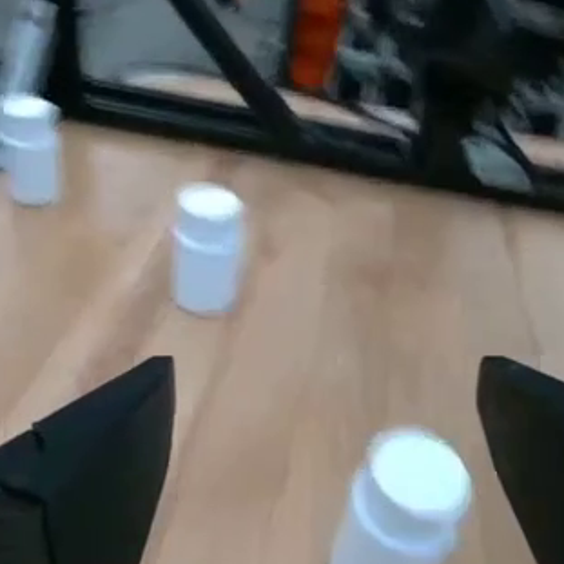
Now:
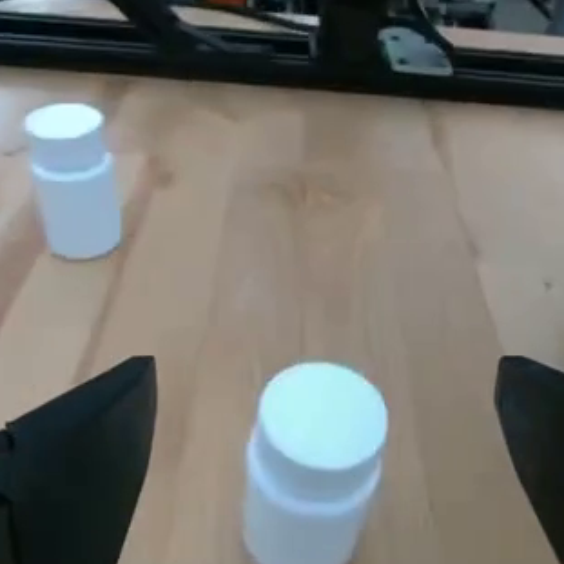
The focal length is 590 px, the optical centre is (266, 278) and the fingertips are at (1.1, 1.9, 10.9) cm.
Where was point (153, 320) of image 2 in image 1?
[261, 374]
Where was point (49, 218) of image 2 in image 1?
[181, 277]
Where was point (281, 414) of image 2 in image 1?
[386, 467]
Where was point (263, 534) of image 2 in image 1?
[347, 563]
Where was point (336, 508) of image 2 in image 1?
[418, 549]
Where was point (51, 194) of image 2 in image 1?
[189, 260]
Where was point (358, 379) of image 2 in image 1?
[444, 447]
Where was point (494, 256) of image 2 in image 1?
[555, 355]
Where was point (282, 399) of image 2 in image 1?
[388, 455]
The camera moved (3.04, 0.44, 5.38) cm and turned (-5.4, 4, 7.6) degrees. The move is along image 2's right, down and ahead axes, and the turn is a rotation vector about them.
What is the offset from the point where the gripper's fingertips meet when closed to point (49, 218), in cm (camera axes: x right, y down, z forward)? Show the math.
Match in image 1: (181, 277)
Lens distortion: small
Corrected for the turn = (181, 277) rotated by (5.4, -4, -7.6) degrees = (135, 235)
Shift in x = 135 - 49 = 86 px
Pixels from centre = 135 - 266 = -131 px
Depth = (focal length × move right - pixels from centre × move ahead) / shift = (590 × 3.04 - (-131) × 5.38) / 86 = (1793.6 - (-704.78)) / 86 = 2498.38 / 86 = 29.1 cm
Right of the camera = (x - centre x) × depth / focal length = (49 - 266) × 29.1 / 590 = -10.7 cm
Down from the camera = (y - centre y) × depth / focal length = (218 - 278) × 29.1 / 590 = -3.0 cm
From the fingertips = (right, down, depth) - fingertips = (-10.7, -3.0, 29.1) - (1.1, 1.9, 10.9) = (-11.8, -4.9, 18.2) cm
Is that point where the fingertips would close? no
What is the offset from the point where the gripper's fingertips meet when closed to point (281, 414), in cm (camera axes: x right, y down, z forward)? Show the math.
Match in image 1: (386, 467)
Lens distortion: small
Corrected for the turn = (386, 467) rotated by (5.4, -4, -7.6) degrees = (361, 391)
Shift in x = 361 - 281 = 80 px
Pixels from centre = 361 - 266 = 95 px
Depth = (focal length × move right - pixels from centre × move ahead) / shift = (590 × 3.04 - 95 × 5.38) / 80 = (1793.6 - 511.1) / 80 = 1282.5 / 80 = 16.0 cm
Right of the camera = (x - centre x) × depth / focal length = (281 - 266) × 16.0 / 590 = 0.4 cm
Down from the camera = (y - centre y) × depth / focal length = (414 - 278) × 16.0 / 590 = 3.7 cm
From the fingertips = (right, down, depth) - fingertips = (0.4, 3.7, 16.0) - (1.1, 1.9, 10.9) = (-0.7, 1.8, 5.1) cm
Is that point where the fingertips would close? no
